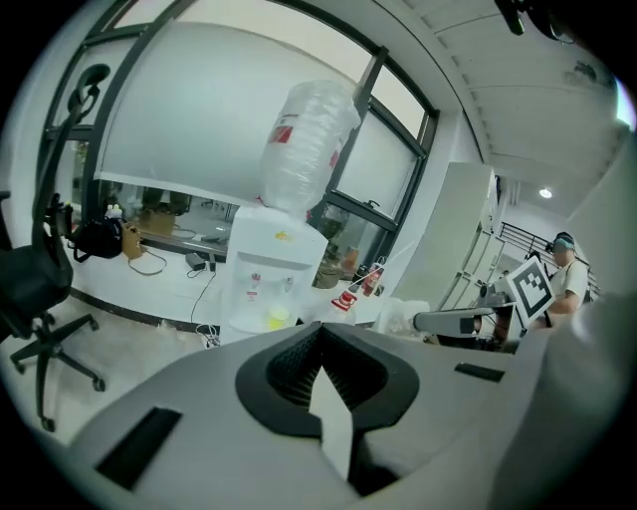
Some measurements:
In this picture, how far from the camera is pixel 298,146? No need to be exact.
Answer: About 389 millimetres.
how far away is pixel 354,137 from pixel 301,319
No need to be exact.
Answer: About 1383 millimetres.
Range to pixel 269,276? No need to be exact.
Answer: About 508 millimetres.
